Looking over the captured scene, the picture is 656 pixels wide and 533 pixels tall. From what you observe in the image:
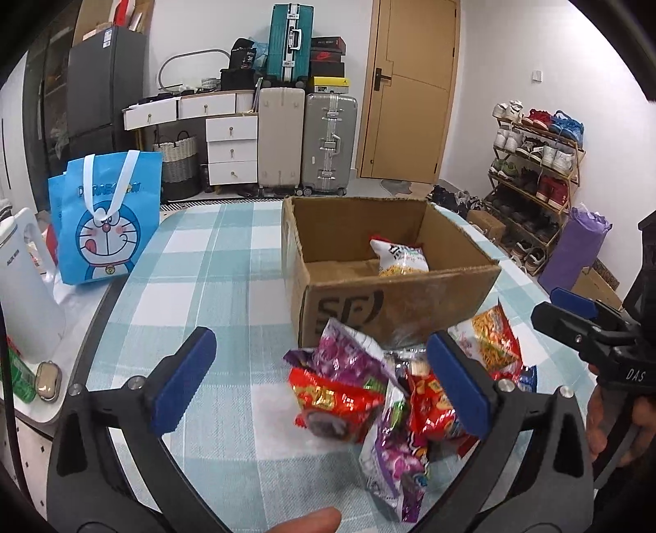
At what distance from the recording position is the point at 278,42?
158.6cm

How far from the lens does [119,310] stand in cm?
31.2

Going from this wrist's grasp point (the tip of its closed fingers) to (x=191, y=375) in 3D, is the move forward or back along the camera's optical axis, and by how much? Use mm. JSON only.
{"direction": "back", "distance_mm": 49}

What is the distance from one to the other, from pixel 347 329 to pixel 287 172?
7.006 feet

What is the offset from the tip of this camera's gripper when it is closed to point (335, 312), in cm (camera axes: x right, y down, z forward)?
(1.4, 2.0, 11.5)

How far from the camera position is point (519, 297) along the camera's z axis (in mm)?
419

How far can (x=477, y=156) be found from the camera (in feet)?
8.140

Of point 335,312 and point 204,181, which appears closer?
point 335,312

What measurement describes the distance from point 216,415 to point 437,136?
3.719 metres

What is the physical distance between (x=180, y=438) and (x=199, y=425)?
29 millimetres

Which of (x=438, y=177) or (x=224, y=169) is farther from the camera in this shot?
(x=438, y=177)

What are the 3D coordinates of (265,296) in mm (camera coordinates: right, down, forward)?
(-88, 61, 388)

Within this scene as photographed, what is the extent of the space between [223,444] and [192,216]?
55.7 cm

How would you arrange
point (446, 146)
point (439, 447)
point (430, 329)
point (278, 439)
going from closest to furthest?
1. point (439, 447)
2. point (278, 439)
3. point (430, 329)
4. point (446, 146)

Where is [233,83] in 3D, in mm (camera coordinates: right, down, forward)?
(-771, -1536, 1747)

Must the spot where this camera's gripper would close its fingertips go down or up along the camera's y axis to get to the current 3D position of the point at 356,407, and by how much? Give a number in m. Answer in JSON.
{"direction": "down", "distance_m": 0.088}

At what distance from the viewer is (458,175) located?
2.921 m

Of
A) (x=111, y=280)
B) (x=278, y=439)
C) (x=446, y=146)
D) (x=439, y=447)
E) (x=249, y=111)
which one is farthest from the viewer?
(x=446, y=146)

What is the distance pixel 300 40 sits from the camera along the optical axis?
5.211 ft

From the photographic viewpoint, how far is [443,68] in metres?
2.360

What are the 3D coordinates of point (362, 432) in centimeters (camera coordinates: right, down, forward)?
(3.9, 16.6, 19.5)

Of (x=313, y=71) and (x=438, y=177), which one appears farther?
(x=438, y=177)

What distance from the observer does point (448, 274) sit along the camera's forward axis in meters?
0.249

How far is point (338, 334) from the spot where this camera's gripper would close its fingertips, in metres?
0.110

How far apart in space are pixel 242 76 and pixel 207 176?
1.013 metres

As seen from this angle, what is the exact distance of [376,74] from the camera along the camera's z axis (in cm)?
240.8

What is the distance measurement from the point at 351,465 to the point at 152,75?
3264mm
